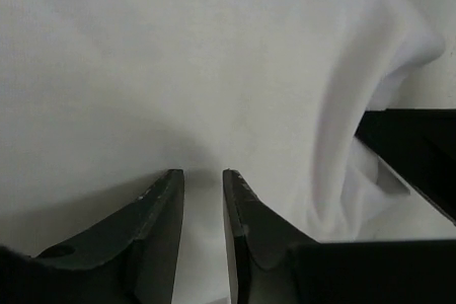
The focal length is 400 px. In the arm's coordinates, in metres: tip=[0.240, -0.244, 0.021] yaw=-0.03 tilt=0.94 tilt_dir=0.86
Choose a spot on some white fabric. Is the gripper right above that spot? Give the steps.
White fabric: pixel (99, 38)
Going straight down, the gripper lands at: (184, 173)
Offset right in the image ≈ -0.033 m
Offset up in the image ≈ 0.051 m
Image right, in the arm's axes = (cos(yaw), sin(yaw)) = (cos(-0.03), sin(-0.03)) = (1.000, -0.030)
Image up, in the arm's axes = (-sin(yaw), cos(yaw)) = (0.030, 1.000)
Move = offset right × image right + offset up × image up = -0.033 × (1.000, -0.030) + 0.051 × (0.030, 1.000) = (-0.031, 0.052) m
New position = tip + move = (0.240, -0.244) + (-0.031, 0.052) = (0.209, -0.192) m
Length of the move = √((-0.031)² + 0.052²) = 0.061 m
Lined up (within 0.02 m)? 0.061 ≥ 0.02, so no
